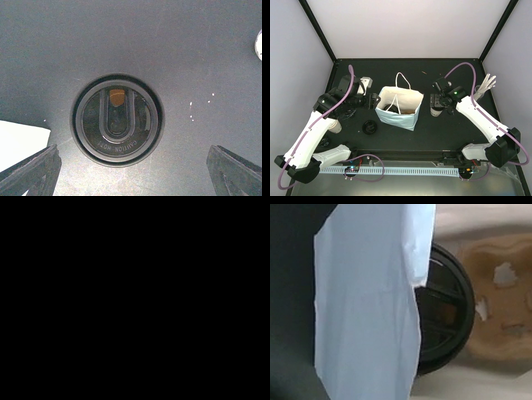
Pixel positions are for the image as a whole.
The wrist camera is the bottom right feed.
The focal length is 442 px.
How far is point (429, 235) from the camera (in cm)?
12.8
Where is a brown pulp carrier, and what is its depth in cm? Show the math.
Location: (521, 297)
Edges: (515, 233), (528, 363)
Span in pixels = sqrt((528 - 515)^2 + (363 - 233)^2) = 131 px
True span: about 10.8 cm
Distance = focal length * true span / span in pixels = 442 * 10.8 / 131 = 36.4 cm
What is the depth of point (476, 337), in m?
0.38
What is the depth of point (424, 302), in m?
0.29
